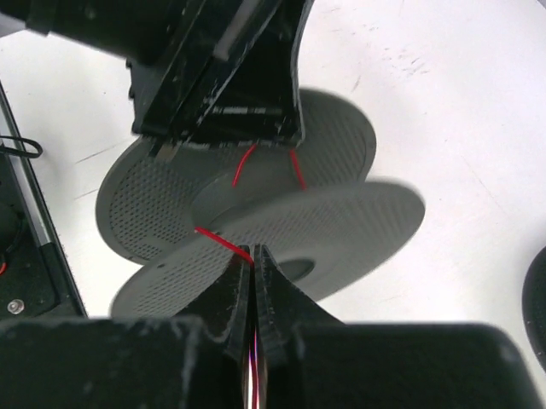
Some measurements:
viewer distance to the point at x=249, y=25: 0.12 m
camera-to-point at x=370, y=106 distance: 0.45 m
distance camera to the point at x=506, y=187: 0.44 m
